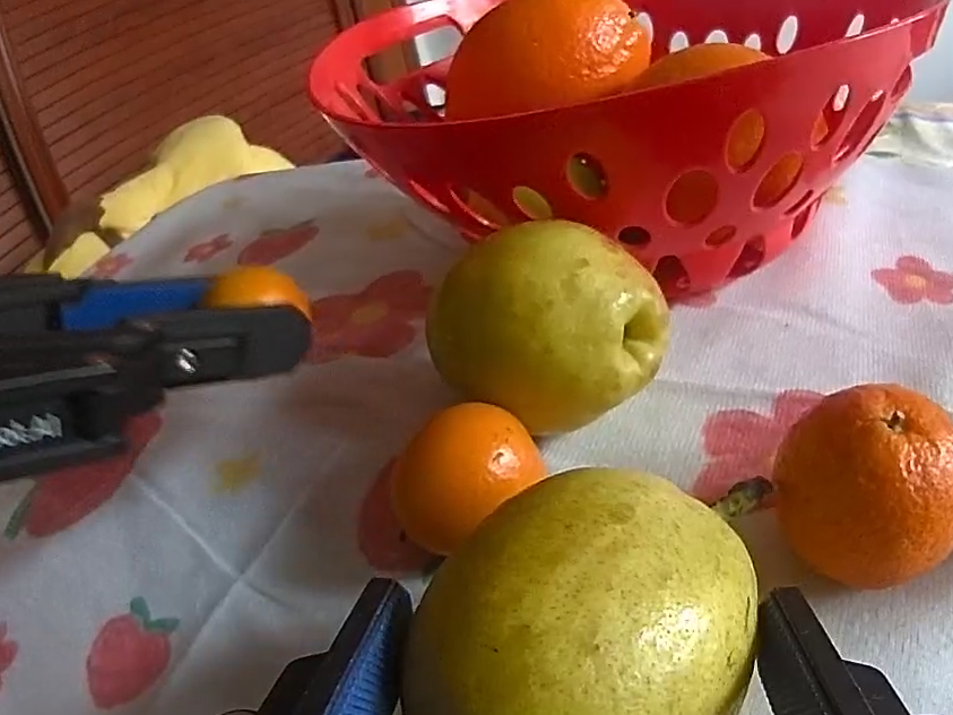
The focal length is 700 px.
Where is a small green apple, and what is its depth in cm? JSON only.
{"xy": [547, 325], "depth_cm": 16.0}
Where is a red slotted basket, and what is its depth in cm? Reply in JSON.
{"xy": [704, 177], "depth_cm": 17.8}
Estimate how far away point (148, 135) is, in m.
0.790
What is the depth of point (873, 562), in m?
0.131
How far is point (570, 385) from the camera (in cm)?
16.6
